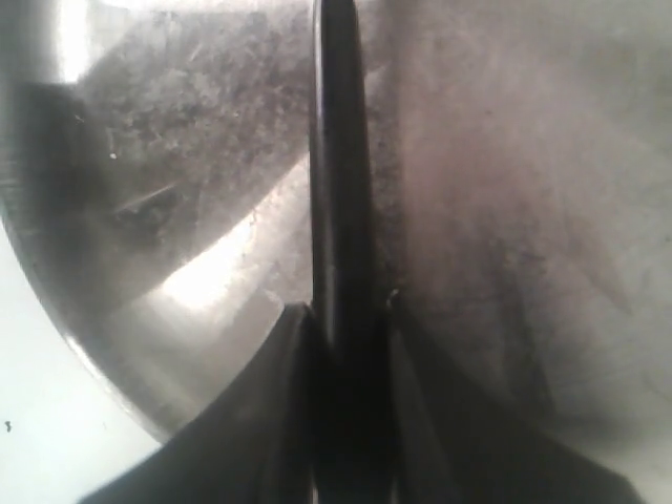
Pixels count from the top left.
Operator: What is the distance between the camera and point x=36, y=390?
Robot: ~15.5 cm
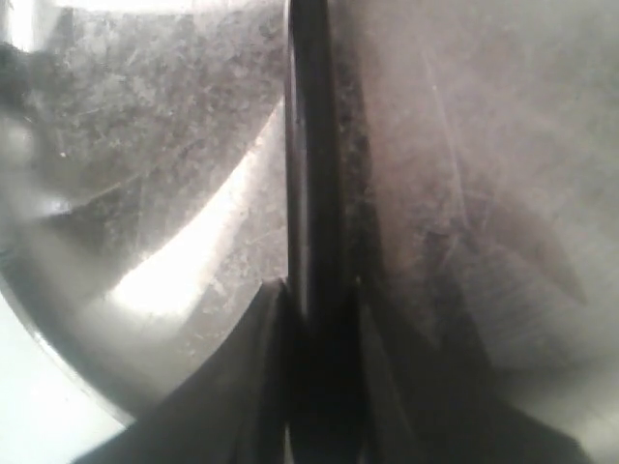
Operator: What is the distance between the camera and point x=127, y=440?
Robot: ~6.7 cm
